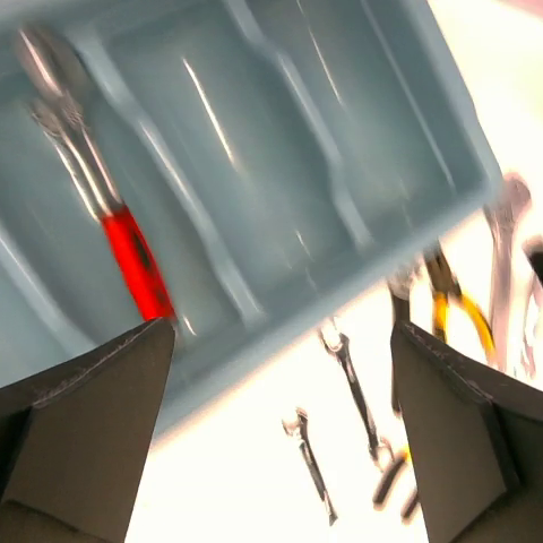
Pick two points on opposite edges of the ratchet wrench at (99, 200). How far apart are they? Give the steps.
Real span ≈ 20.6 cm
Endpoints: (36, 26), (139, 311)
Apparent span = √((139 - 36)² + (311 - 26)²) = 303 px
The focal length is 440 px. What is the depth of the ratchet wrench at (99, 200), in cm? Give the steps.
Distance from the camera = focal length × real span / apparent span = 440 × 20.6 / 303 = 29.9 cm
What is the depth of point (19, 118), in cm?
33.3
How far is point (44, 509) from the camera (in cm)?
7.4
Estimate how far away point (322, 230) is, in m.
0.41
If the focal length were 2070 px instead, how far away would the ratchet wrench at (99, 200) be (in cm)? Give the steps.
Distance from the camera = focal length × real span / apparent span = 2070 × 20.6 / 303 = 140.7 cm
